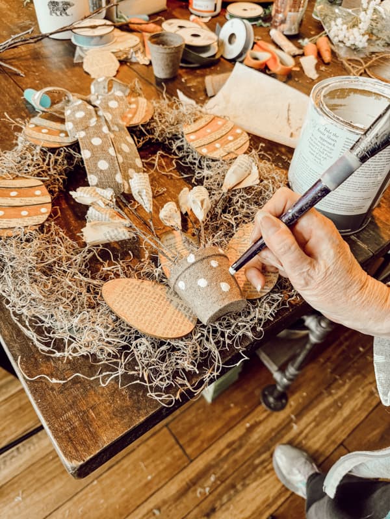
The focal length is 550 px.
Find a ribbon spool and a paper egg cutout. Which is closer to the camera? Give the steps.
Ribbon spool: at (93, 33), depth ≈ 100.5 cm
Paper egg cutout: at (149, 307), depth ≈ 66.8 cm
Depths: 66.8 < 100.5
Answer: paper egg cutout
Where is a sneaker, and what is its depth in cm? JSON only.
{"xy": [293, 468], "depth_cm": 103.6}
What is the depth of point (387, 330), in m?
0.680
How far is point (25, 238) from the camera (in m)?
0.704
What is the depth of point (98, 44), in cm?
102.0
